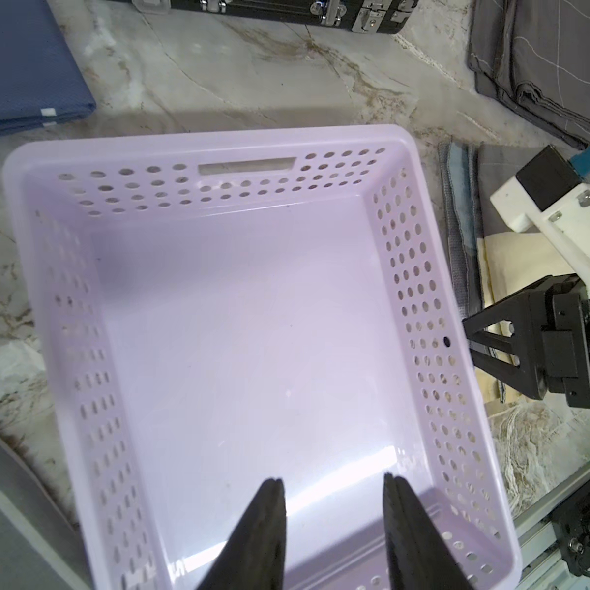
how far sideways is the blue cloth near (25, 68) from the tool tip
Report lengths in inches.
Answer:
Left 8.4 inches.
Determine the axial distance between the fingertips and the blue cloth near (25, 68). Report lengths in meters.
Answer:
Approximately 0.206 meters.
